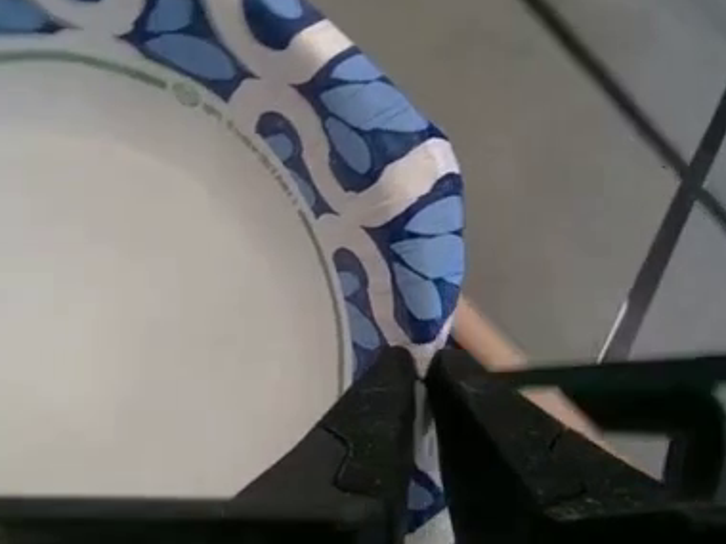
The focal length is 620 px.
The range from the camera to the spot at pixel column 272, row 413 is 15 centimetres.
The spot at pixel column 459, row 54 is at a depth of 147 centimetres.
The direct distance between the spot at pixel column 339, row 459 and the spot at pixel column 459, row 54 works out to 152 centimetres.
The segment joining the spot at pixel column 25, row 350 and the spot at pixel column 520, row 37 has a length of 164 centimetres.
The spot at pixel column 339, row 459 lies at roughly 7 centimetres from the camera.
